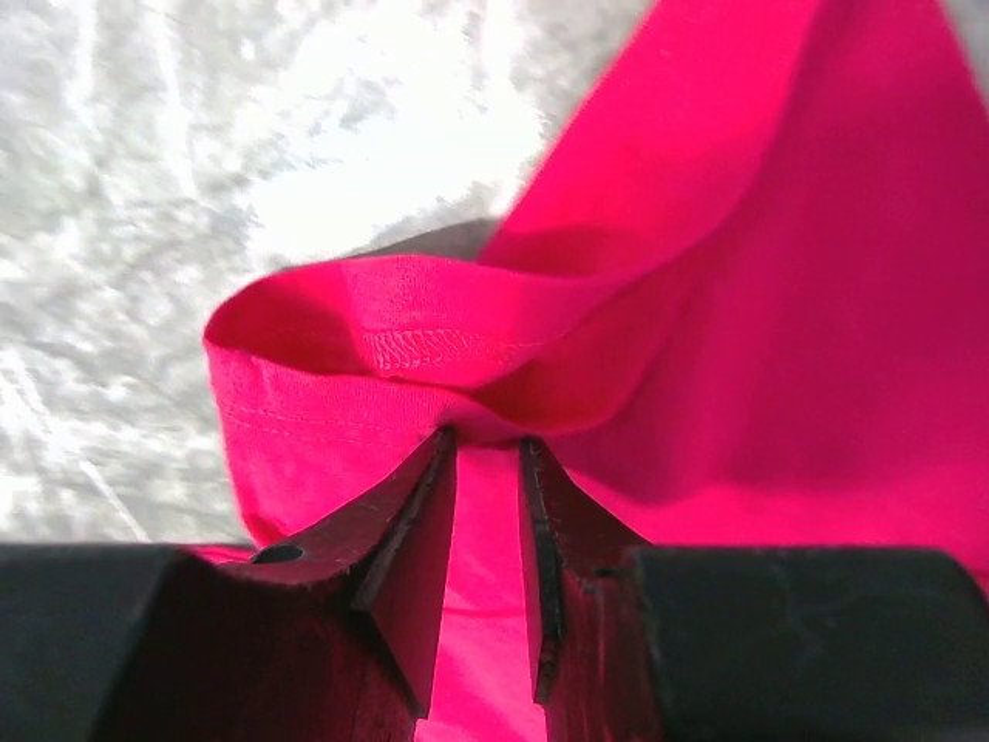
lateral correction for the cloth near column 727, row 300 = right
